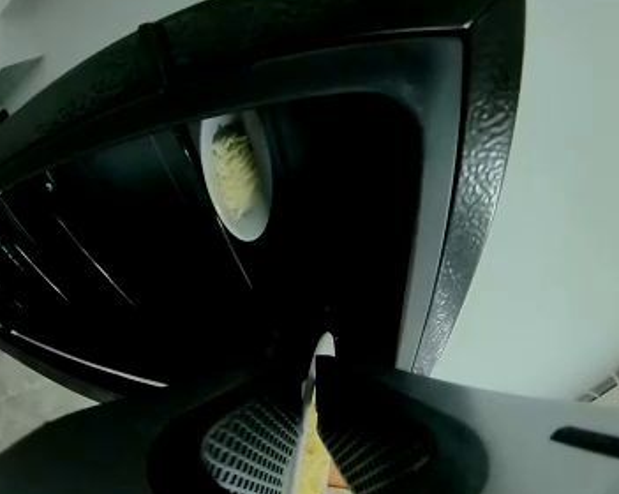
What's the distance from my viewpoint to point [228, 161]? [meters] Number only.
0.206
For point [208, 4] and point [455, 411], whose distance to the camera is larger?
point [208, 4]
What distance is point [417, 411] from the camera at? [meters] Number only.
0.062
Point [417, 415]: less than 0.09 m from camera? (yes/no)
yes
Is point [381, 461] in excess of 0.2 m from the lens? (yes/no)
no
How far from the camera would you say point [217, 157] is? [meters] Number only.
0.199
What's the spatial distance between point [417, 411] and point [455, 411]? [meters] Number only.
0.010
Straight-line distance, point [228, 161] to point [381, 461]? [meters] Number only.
0.213
